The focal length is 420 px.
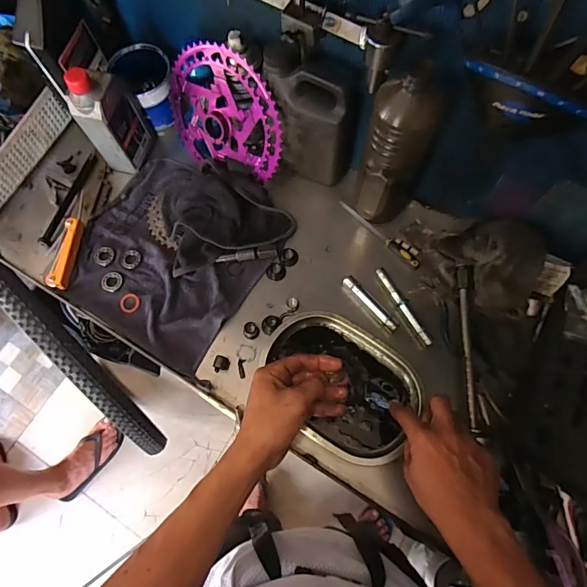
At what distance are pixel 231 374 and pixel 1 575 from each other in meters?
1.365

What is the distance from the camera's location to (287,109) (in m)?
0.560

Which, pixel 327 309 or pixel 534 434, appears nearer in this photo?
pixel 534 434

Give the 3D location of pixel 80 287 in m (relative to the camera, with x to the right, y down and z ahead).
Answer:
(-0.320, -0.008, 0.628)

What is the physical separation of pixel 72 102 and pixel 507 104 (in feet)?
1.765

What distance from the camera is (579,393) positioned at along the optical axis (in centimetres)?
50.7

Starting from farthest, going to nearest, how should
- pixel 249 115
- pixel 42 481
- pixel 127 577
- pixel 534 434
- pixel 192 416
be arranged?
pixel 192 416 > pixel 42 481 > pixel 249 115 > pixel 534 434 > pixel 127 577

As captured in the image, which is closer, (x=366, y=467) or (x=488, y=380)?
(x=366, y=467)

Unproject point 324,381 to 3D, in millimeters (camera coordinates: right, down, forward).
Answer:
(36, 101, 482)

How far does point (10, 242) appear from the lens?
2.203ft

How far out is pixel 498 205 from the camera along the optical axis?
0.598 m

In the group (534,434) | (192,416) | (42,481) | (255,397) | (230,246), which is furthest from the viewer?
(192,416)

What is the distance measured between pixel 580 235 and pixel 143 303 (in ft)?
2.003

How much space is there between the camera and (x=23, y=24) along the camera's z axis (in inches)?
21.71

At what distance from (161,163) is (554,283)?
0.631 m

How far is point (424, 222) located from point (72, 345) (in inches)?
26.49

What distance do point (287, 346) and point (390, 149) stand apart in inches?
15.10

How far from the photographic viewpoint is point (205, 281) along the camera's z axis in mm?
625

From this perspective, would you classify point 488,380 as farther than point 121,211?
No

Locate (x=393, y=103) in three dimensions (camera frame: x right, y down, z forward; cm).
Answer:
(10.8, -20.4, 45.1)

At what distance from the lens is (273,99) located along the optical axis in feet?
1.816

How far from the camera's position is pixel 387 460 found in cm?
52.3

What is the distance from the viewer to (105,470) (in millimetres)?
1323
